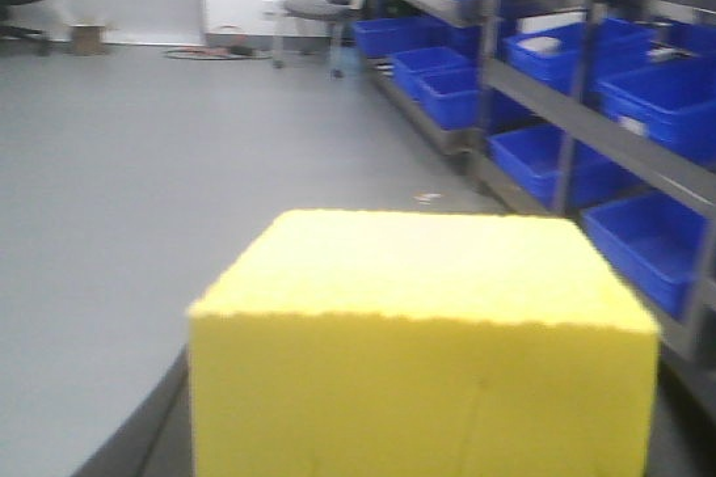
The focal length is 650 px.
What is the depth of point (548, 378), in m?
0.073
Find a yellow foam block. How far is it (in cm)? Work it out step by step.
Location: (420, 372)
Edge pixels: (189, 376), (656, 376)
Size in the image = 656 - 189 = 467 px
Actual size ≈ 5.3 cm
Depth = focal length * actual size / size in the image = 650 * 5.3 / 467 = 7.4 cm
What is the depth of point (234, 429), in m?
0.073
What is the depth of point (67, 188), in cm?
250.6
